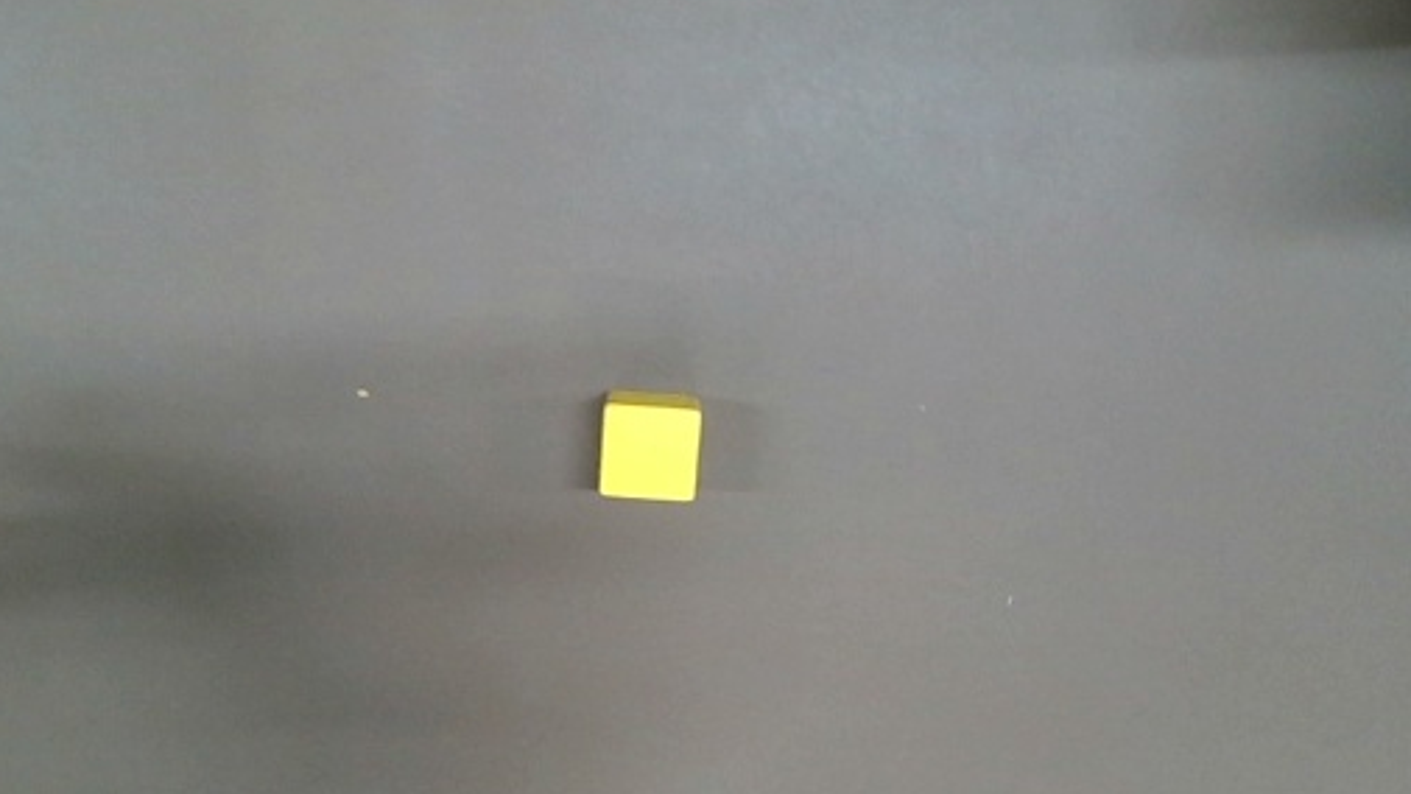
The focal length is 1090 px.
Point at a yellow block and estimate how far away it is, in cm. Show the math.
Pixel: (649, 426)
Opposite edges: (646, 499), (654, 393)
Span in the image = sqrt((654 - 646)**2 + (499 - 393)**2) = 106 px
Real span ~ 5.5 cm
Distance from the camera = focal length * real span / span in the image = 1090 * 5.5 / 106 = 56.6 cm
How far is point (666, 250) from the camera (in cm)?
58.2
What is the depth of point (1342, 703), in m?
0.653
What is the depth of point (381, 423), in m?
0.599
